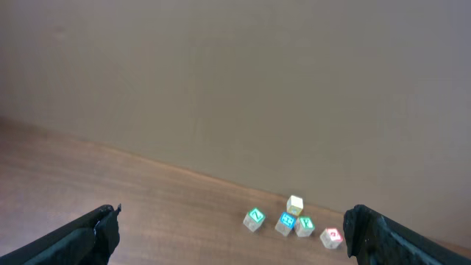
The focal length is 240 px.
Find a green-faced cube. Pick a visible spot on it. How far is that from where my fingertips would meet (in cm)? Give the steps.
Where the fingertips would meet: at (233, 217), depth ≈ 9.5 cm
Green-faced cube: at (305, 227), depth ≈ 50.7 cm
Ahead = object depth - fingertip depth = 50.7 - 9.5 = 41.2 cm
Right of the fingertips ≈ 14.8 cm
Down from the fingertips ≈ 16.9 cm
Total distance = √(ahead² + right² + down²) = √(41.2² + 14.8² + 16.9²) = 46.9 cm
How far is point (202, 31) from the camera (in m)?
0.434
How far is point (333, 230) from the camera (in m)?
0.522
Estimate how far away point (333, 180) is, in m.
0.577
